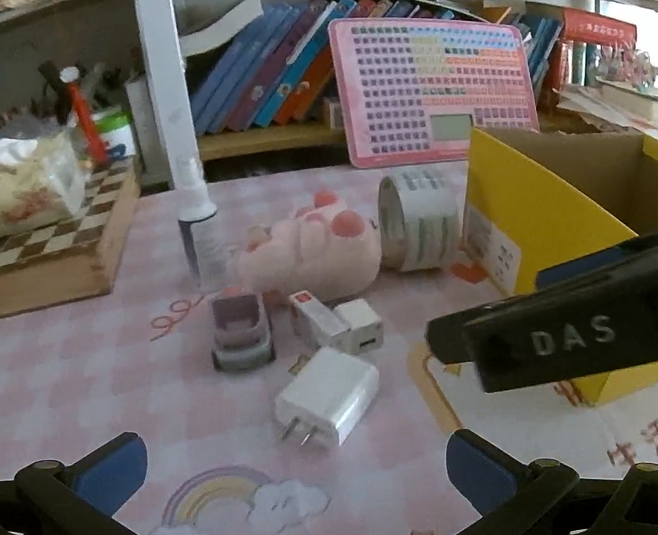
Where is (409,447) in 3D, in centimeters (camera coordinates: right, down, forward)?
(4.7, 10.2, 25.0)

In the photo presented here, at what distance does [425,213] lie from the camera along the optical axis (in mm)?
351

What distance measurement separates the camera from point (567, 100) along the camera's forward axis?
0.682m

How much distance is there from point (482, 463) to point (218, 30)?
0.592m

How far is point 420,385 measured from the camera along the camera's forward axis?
290 millimetres

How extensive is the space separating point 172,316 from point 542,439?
0.290 meters

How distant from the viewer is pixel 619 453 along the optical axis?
0.230 metres

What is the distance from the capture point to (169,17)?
480 millimetres

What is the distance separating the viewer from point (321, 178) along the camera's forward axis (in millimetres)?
587

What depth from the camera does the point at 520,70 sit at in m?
0.647

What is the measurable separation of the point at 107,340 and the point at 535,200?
1.121 ft

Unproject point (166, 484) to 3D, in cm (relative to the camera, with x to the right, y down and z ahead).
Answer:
(-9.1, 12.1, 23.0)

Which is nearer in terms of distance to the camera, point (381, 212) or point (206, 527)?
point (206, 527)

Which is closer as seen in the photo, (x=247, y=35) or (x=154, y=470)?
(x=154, y=470)

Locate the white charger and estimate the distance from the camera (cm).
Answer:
(329, 395), 25.3 cm

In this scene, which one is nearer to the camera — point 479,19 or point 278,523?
point 278,523

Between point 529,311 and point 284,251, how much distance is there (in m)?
0.250

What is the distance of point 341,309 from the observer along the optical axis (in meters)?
0.320
